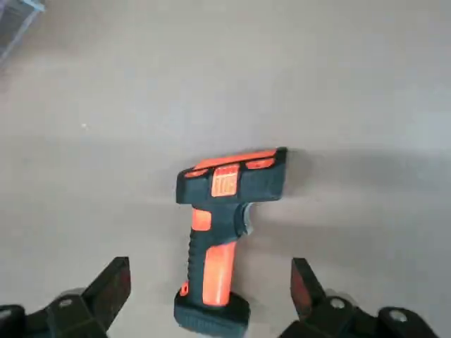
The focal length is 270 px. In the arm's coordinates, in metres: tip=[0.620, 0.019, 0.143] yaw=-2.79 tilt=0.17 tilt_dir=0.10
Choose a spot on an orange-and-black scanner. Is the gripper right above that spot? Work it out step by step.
Orange-and-black scanner: at (221, 186)
Going straight down, the gripper lands at: (235, 221)
Error right in the image: about -0.009 m
Error up in the image: about 0.034 m
Image right, in the arm's axes = (cos(yaw), sin(yaw)) = (cos(-2.79), sin(-2.79)) = (-0.939, -0.344)
Image up, in the arm's axes = (-sin(yaw), cos(yaw)) = (0.344, -0.939)
Move = error right * image right + error up * image up = -0.009 * (-0.939, -0.344) + 0.034 * (0.344, -0.939) = (0.020, -0.029) m
New position = tip + move = (0.620, 0.019) + (0.020, -0.029) = (0.640, -0.010) m
Length of the move = sqrt(0.020^2 + (-0.029)^2) = 0.035 m
Lined up (within 0.02 m)? 0.035 >= 0.02, so no
